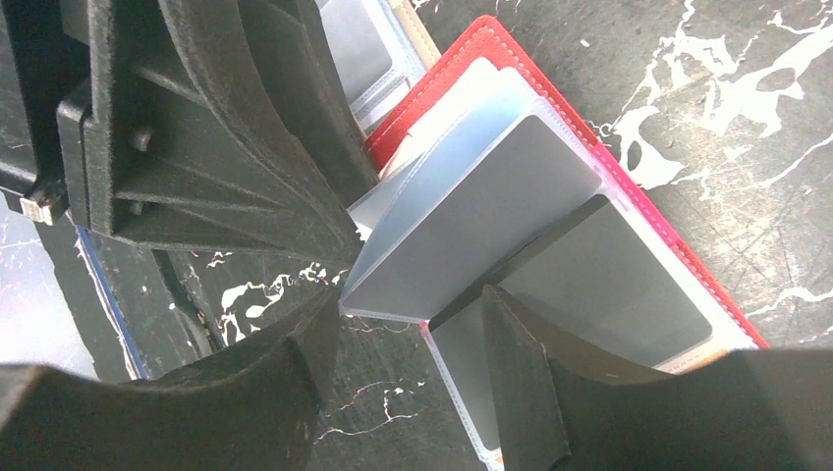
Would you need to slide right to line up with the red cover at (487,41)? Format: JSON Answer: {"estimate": true}
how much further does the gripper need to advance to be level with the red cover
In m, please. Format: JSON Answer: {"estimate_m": 0.058}
